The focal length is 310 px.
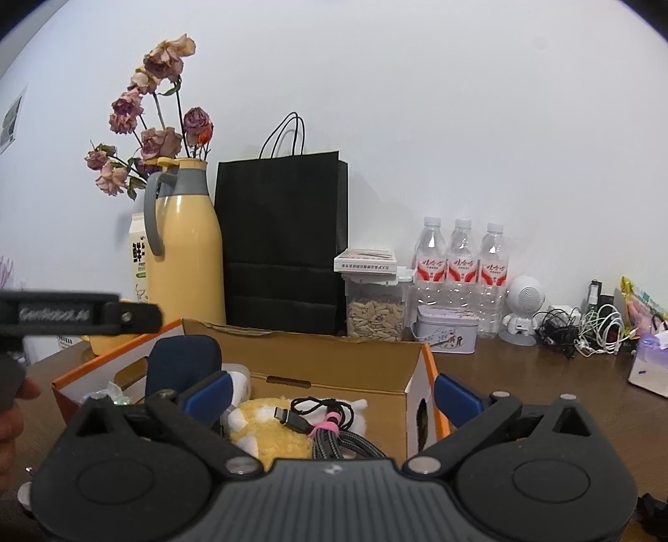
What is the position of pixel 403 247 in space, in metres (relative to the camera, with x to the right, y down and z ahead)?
(0.135, -0.105, 0.601)

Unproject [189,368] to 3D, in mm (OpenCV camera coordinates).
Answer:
(-125, 59, 242)

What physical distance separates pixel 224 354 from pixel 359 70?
60.9 cm

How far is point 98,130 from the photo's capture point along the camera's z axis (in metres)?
0.672

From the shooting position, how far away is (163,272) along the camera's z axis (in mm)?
423

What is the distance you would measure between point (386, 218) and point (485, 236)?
0.201 meters

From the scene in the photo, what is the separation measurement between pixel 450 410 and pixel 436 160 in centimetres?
56.0

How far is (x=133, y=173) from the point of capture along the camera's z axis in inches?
20.91

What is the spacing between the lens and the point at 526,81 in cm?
45.0

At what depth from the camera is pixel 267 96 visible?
22.51 inches

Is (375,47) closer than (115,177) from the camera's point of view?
No

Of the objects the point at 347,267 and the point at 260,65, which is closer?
the point at 347,267

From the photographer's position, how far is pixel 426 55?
0.485 meters

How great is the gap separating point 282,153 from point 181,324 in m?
0.416

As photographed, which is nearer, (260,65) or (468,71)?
(468,71)

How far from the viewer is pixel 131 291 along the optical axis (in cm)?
76.5

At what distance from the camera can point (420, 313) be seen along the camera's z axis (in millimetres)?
501

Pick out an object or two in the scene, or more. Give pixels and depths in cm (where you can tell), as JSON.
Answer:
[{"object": "cardboard box", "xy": [335, 359], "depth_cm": 36.1}, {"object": "braided cable", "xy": [335, 438]}, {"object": "yellow fluffy toy", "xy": [272, 429], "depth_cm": 19.5}, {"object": "brown table", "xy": [543, 376], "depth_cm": 39.1}, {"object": "black paper bag", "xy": [283, 234], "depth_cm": 52.9}, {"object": "thin black cord", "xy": [315, 403]}]
